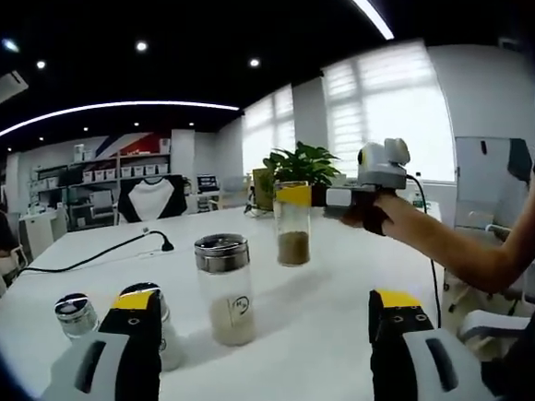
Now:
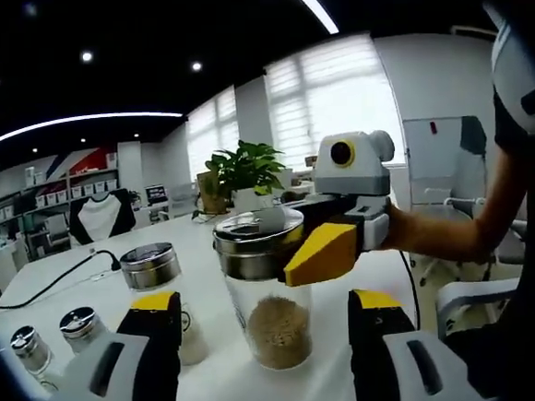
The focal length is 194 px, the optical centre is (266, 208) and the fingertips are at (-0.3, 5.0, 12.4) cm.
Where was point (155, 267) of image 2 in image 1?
[229, 255]
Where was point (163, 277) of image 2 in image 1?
[234, 265]
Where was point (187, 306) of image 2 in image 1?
[248, 292]
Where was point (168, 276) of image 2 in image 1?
[238, 264]
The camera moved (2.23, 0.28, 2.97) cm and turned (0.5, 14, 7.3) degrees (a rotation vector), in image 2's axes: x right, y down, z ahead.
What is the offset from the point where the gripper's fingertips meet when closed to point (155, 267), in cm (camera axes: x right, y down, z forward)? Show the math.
Match in image 1: (229, 255)
Lens distortion: too large to triangulate
Depth by eye ≈ 13.1 cm
Right of the camera ≈ -8.8 cm
Down from the camera ≈ 4.7 cm
Offset = (right, down, depth) - fingertips = (-8.8, 4.7, 13.1) - (-0.3, 5.0, 12.4) = (-8.5, -0.3, 0.7) cm
Would the fingertips close on that exact spot? no
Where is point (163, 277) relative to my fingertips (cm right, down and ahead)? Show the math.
Match in image 1: (234, 265)
Lens distortion: too large to triangulate
Depth by eye ≈ 13.4 cm
Right of the camera ≈ -8.3 cm
Down from the camera ≈ 5.6 cm
Offset = (right, down, depth) - fingertips = (-8.3, 5.6, 13.4) - (-0.3, 5.0, 12.4) = (-8.0, 0.6, 1.0) cm
Would the fingertips close on that exact spot? no
